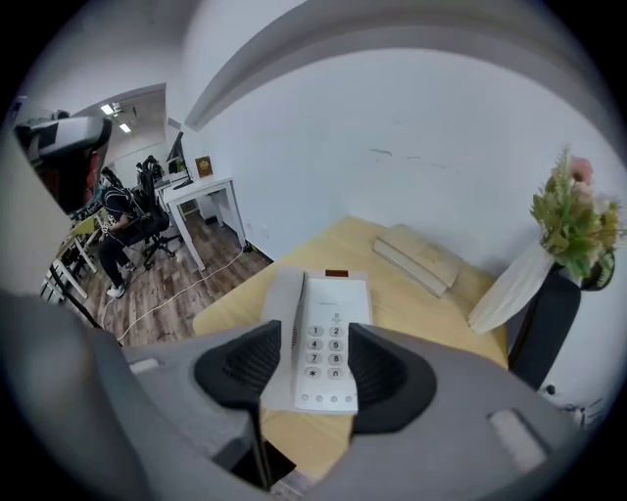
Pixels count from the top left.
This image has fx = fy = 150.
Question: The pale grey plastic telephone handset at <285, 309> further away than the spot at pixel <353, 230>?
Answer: No.

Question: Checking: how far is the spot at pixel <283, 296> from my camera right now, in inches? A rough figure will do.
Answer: 9 inches.

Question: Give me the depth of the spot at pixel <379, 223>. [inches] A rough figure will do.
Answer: 21 inches.

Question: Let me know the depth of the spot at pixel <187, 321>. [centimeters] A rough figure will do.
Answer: 91 centimeters.

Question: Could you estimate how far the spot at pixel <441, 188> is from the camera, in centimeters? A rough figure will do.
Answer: 35 centimeters.

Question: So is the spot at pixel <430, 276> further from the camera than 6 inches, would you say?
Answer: Yes.

